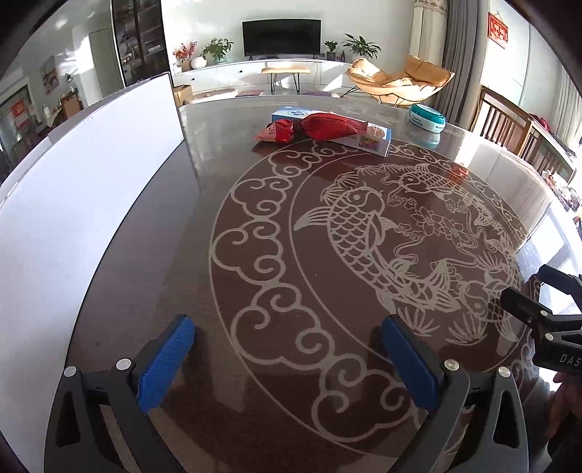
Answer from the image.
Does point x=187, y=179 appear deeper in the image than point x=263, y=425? Yep
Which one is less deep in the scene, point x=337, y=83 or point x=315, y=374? Point x=315, y=374
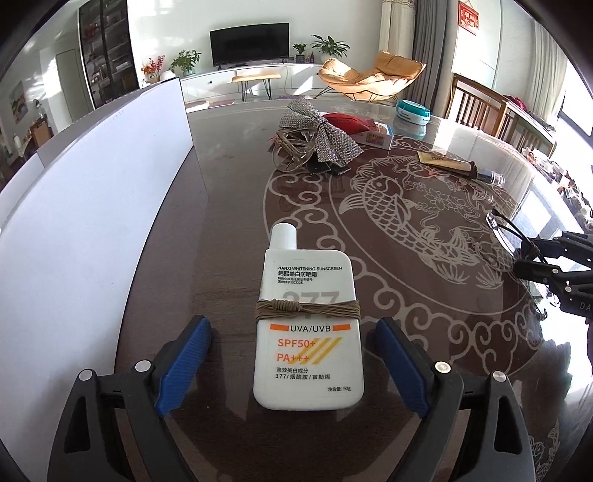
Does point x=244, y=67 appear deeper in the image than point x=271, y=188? Yep
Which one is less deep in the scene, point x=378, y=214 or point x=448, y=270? Point x=448, y=270
